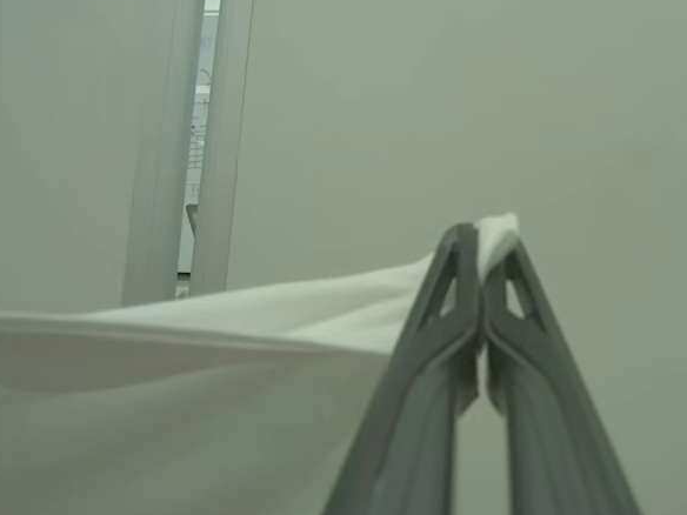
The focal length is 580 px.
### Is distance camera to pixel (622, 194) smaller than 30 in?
yes

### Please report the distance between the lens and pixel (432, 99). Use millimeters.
about 445 mm

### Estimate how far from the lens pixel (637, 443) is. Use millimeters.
about 426 mm

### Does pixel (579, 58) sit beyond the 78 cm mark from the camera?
no

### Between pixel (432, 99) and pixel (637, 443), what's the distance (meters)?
about 0.310 m

